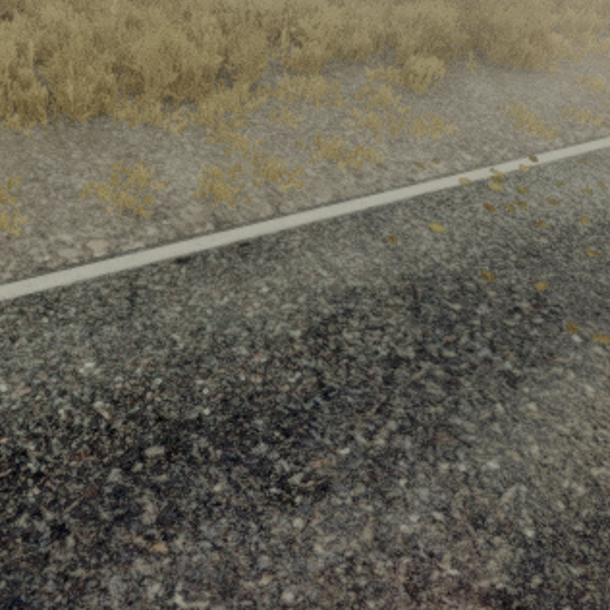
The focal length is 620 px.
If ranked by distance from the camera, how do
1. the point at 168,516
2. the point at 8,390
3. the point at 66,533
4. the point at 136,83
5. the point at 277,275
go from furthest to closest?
the point at 136,83 > the point at 277,275 > the point at 8,390 > the point at 168,516 > the point at 66,533

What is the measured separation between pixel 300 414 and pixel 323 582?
110cm

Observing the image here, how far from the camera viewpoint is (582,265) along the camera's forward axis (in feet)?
19.8

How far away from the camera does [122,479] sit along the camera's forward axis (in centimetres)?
315

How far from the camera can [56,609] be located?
2528 millimetres

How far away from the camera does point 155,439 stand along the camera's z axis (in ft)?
11.2

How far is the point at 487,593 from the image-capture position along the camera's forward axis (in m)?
3.26

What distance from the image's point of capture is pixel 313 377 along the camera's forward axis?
4.14 metres

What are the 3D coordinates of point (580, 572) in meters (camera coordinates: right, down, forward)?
(1.47, 1.48, 3.53)

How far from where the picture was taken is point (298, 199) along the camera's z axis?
6.12 meters

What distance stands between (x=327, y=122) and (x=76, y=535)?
19.1 ft

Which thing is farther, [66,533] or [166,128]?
[166,128]

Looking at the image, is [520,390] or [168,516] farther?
[520,390]

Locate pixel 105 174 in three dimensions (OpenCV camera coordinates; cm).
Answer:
(-187, -118, 570)

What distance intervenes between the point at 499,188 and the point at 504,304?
195 centimetres

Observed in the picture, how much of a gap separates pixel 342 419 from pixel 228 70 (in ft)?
16.4

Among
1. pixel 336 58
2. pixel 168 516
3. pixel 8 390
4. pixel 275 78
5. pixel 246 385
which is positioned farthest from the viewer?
pixel 336 58

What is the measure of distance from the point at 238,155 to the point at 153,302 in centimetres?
266

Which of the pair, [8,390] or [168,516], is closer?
[168,516]

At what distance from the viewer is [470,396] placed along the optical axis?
436 centimetres

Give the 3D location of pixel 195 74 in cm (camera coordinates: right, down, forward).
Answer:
(-125, -247, 707)

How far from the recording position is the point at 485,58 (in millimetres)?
10201

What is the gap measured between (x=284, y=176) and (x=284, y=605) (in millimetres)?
4466
